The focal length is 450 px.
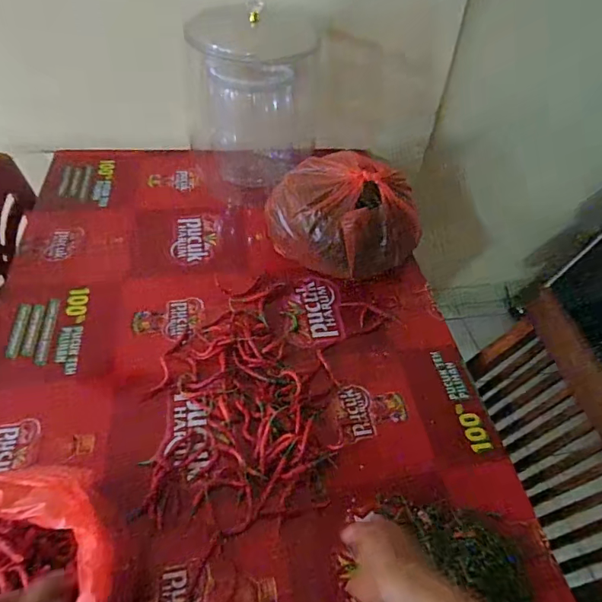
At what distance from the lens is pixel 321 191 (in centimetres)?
77.2

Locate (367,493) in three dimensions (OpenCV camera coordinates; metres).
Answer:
(0.093, 0.267, 0.629)

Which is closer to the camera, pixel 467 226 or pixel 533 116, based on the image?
pixel 533 116

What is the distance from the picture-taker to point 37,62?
1408 mm

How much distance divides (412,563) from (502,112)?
1229mm

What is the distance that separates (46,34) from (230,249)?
1053mm

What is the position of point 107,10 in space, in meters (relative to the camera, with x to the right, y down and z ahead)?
(-0.609, -0.916, 1.418)

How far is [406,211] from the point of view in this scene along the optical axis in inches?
32.02

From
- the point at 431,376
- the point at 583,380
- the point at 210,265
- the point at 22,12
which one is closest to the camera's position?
the point at 583,380

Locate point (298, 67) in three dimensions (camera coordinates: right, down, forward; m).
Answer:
(-0.005, -0.509, 0.977)

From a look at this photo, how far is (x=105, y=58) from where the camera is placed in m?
1.477

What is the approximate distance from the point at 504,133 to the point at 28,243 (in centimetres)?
124.0

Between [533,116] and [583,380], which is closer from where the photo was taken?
[583,380]

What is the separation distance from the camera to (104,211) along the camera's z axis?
39.56 inches

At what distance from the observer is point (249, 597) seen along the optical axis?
0.542 meters

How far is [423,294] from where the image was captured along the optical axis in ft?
2.857

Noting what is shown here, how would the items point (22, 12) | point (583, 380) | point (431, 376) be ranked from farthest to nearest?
point (22, 12), point (431, 376), point (583, 380)

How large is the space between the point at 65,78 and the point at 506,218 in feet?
4.904

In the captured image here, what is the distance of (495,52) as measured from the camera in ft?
4.042

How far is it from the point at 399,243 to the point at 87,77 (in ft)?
4.164

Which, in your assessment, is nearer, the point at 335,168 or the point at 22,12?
the point at 335,168

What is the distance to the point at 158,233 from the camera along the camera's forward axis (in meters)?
0.962

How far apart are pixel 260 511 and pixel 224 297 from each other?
384mm
